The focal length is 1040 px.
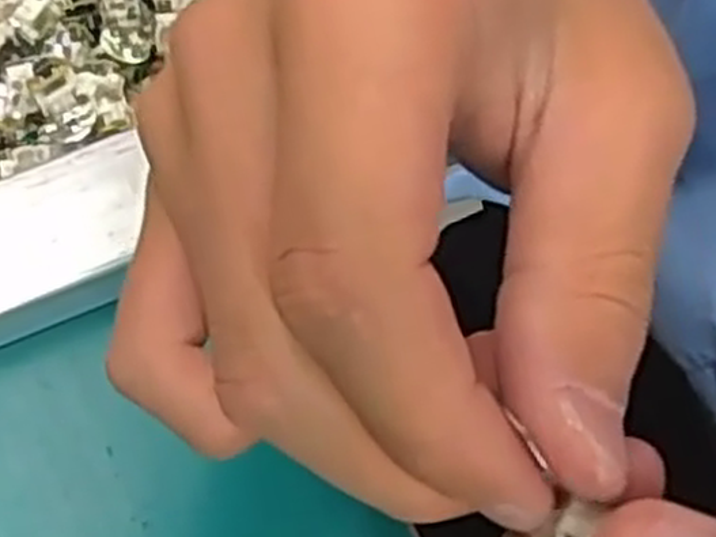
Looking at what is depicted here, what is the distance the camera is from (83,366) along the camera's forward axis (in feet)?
0.937

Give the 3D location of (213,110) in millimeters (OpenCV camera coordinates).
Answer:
(-21, -22, 149)

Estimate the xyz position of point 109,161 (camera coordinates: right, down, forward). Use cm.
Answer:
(-6.9, -3.0, 28.4)

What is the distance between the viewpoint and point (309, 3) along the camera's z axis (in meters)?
0.137

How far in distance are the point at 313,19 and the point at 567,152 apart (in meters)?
0.044

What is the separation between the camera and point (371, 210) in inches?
5.07

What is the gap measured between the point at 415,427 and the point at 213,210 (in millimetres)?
40

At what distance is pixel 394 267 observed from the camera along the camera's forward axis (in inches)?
5.02

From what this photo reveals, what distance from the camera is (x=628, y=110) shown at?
159 millimetres

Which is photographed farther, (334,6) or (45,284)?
(45,284)

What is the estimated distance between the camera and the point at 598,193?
155mm

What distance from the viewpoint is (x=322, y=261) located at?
0.419 ft

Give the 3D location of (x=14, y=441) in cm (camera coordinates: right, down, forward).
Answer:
(-9.5, 4.7, 27.5)

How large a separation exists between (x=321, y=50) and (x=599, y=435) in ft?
0.200

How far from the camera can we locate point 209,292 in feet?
0.466

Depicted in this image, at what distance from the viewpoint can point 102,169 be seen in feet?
0.929

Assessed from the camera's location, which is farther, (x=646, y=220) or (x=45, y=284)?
(x=45, y=284)

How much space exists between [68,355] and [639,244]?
180 millimetres
